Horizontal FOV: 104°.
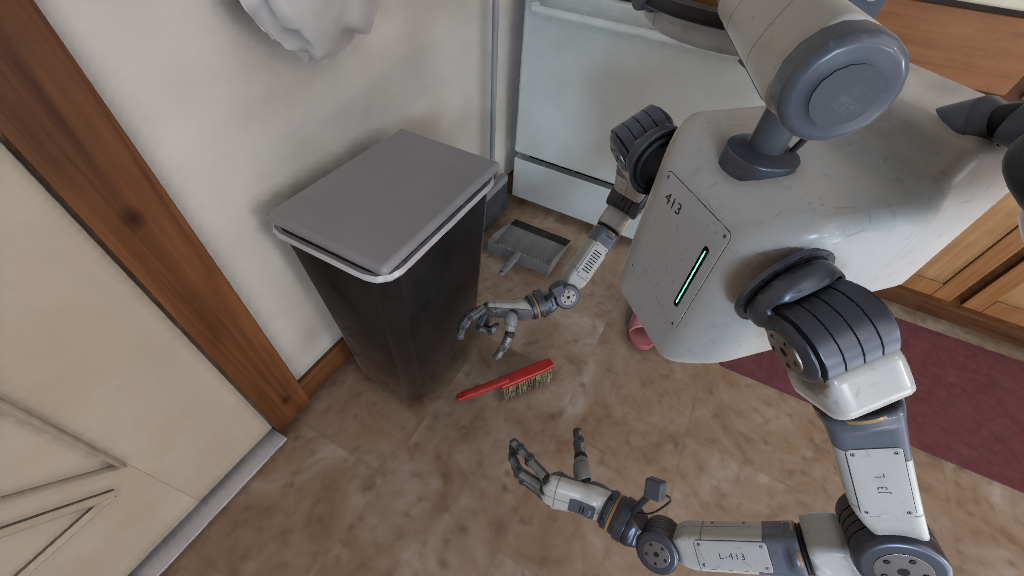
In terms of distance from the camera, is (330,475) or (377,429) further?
(377,429)

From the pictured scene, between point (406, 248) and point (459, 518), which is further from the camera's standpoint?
point (459, 518)

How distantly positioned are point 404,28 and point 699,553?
3.542 feet

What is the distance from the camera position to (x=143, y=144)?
54.4cm

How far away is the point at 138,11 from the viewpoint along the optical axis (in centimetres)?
48.8

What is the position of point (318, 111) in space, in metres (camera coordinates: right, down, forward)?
(-0.364, -0.332, 0.762)

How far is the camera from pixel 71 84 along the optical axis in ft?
1.476

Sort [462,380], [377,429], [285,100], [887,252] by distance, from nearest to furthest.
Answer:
[887,252]
[285,100]
[377,429]
[462,380]

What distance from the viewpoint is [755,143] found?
43.8 cm

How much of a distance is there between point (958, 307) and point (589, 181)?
48.35 inches

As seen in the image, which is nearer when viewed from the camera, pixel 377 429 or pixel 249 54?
pixel 249 54

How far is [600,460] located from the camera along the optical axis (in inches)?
39.54

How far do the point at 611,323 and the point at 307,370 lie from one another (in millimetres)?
881

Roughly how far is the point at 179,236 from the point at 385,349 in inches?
16.14

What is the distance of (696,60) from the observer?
41.12 inches

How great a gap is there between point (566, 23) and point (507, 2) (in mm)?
192

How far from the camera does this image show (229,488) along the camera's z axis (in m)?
0.911

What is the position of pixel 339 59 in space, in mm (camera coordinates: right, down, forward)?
(-323, -428, 758)

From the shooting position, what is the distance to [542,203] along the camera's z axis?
1601 millimetres

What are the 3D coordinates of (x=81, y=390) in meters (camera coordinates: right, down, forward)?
(-0.629, 0.150, 0.592)

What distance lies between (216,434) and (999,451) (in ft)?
6.328

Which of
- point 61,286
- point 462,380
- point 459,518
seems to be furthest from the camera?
point 462,380

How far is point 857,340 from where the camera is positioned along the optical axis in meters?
0.357
